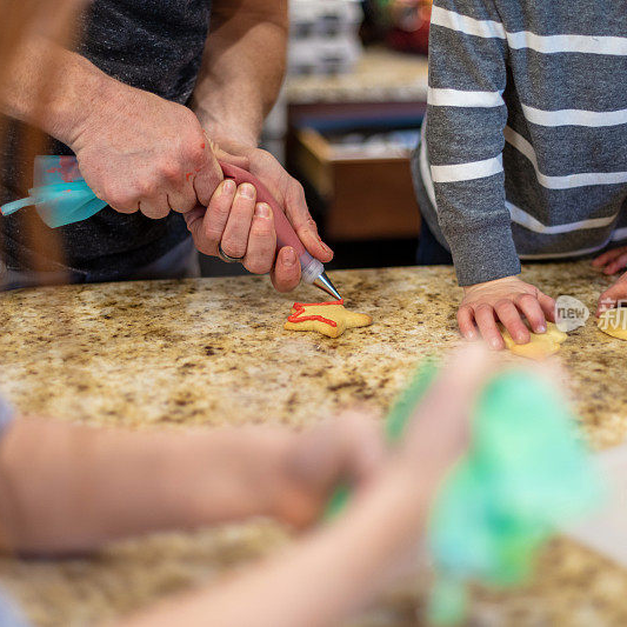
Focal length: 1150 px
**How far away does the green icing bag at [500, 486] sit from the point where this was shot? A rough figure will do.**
approx. 61 cm

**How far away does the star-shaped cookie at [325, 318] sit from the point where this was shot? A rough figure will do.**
approx. 97 cm

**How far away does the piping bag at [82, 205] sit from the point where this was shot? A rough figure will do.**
approx. 101 cm

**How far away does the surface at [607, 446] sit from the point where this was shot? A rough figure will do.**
approx. 81 cm

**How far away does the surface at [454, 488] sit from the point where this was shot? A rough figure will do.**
approx. 62 cm

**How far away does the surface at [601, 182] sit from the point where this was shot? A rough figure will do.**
approx. 113 cm

